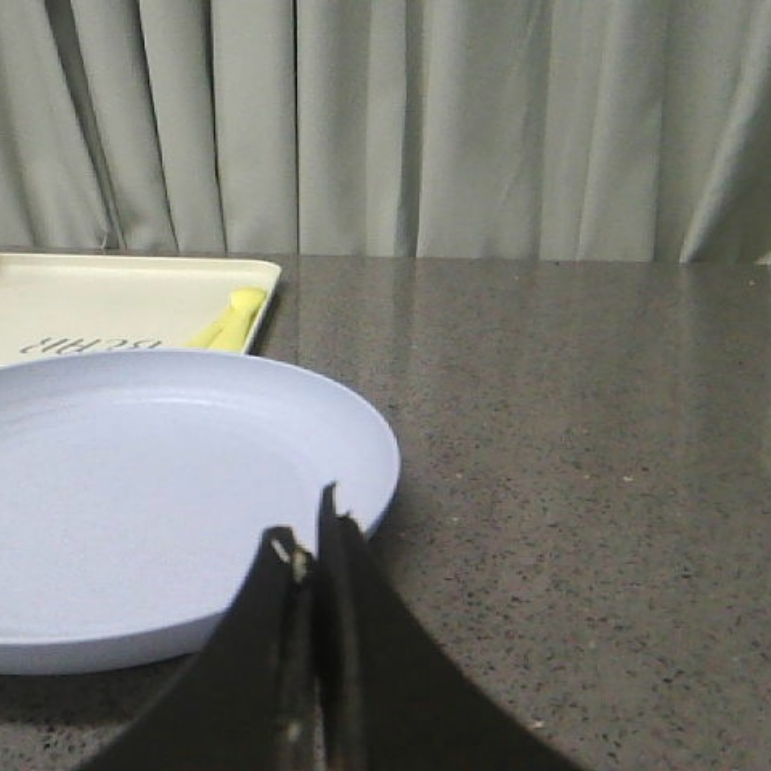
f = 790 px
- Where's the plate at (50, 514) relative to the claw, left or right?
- Left, judging by the image.
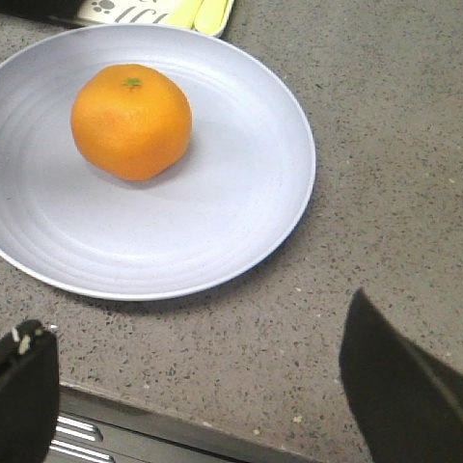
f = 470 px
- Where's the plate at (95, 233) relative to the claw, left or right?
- Left, judging by the image.
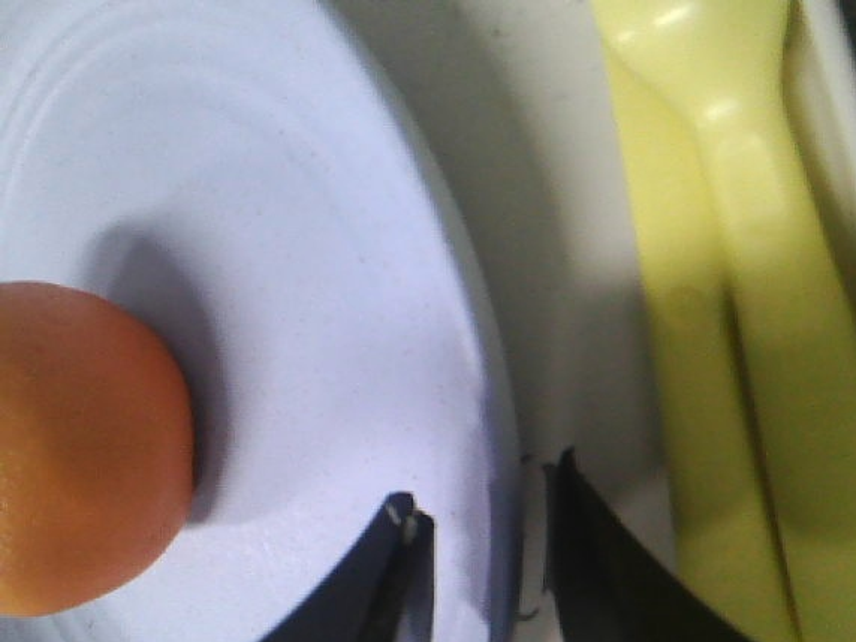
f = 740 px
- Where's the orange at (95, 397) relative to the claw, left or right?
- Left, judging by the image.
